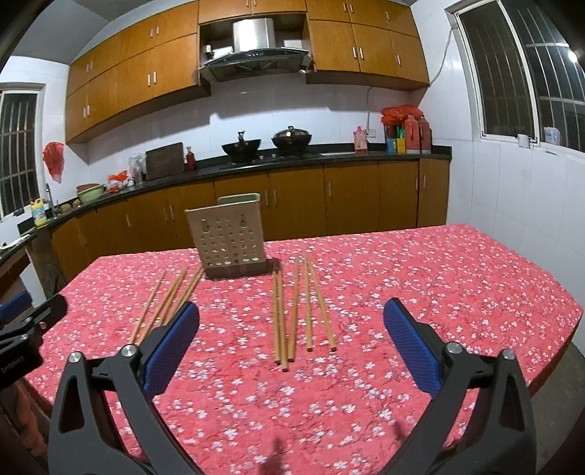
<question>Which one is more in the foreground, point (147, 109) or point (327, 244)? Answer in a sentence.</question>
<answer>Point (327, 244) sits closer.</answer>
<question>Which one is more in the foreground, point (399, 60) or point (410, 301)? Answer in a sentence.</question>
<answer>Point (410, 301) sits closer.</answer>
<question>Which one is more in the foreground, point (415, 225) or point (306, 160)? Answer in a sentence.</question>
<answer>Point (306, 160) sits closer.</answer>
